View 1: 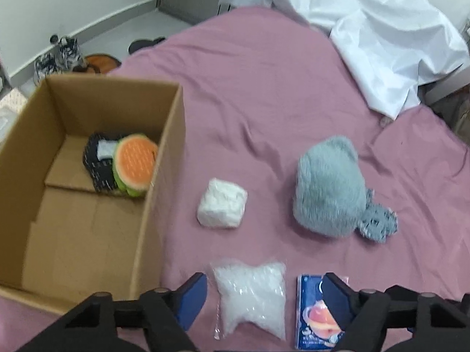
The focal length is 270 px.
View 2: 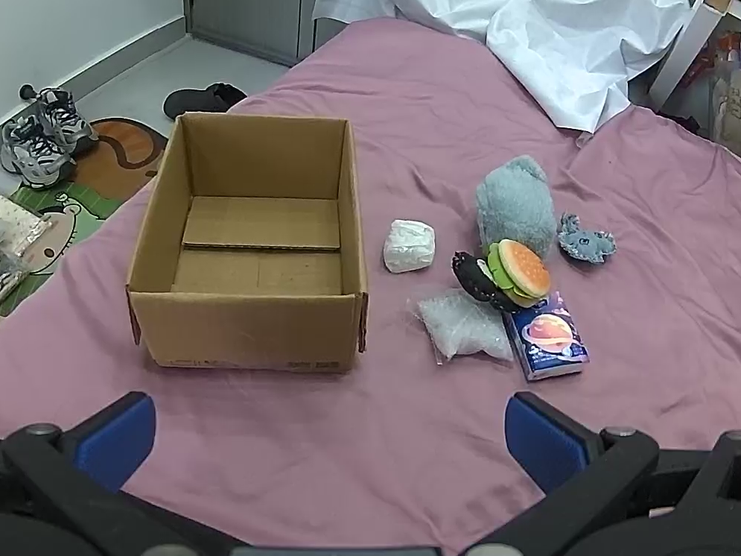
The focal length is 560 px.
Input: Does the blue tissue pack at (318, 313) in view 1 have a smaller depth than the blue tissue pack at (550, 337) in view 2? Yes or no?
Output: Yes.
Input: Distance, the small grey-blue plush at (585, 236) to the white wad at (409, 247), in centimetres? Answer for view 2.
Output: 17
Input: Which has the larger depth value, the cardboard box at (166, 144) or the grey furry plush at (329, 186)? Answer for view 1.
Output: grey furry plush
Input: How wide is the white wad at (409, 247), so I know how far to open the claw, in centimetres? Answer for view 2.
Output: 4
